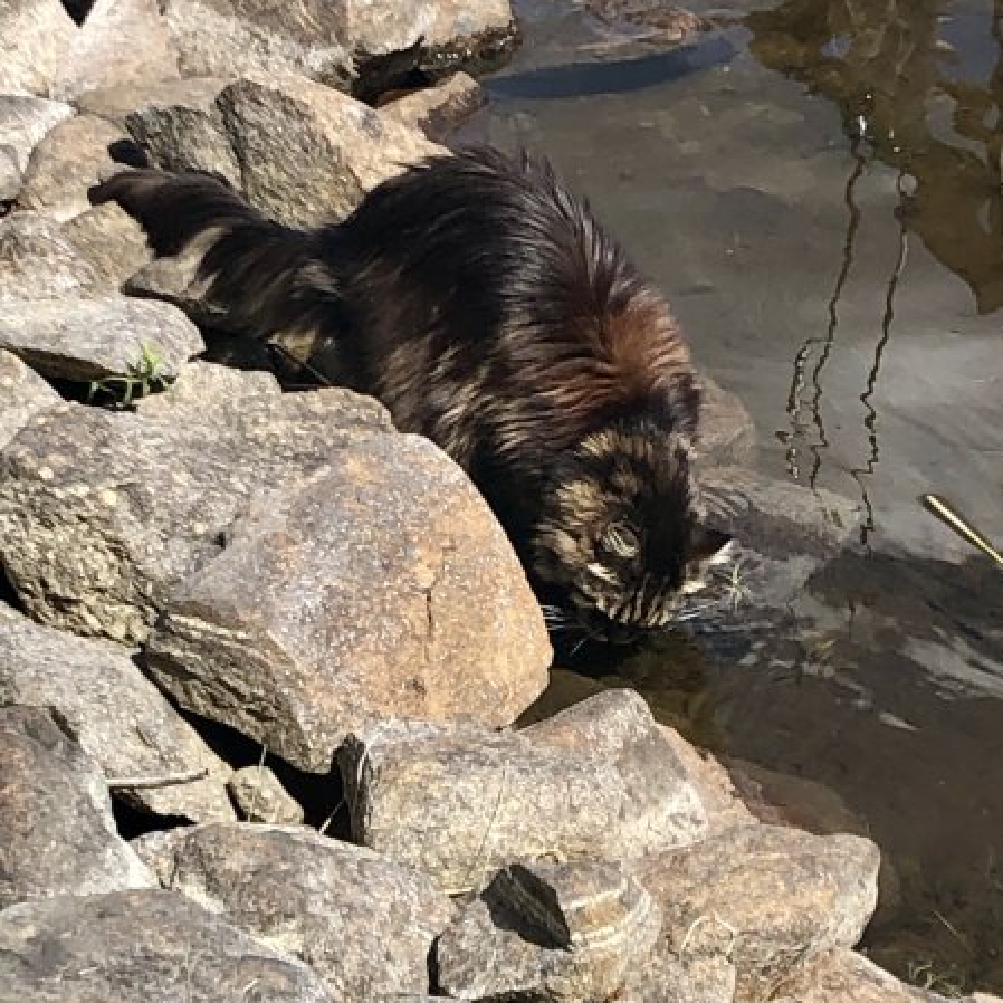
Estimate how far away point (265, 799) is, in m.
4.375
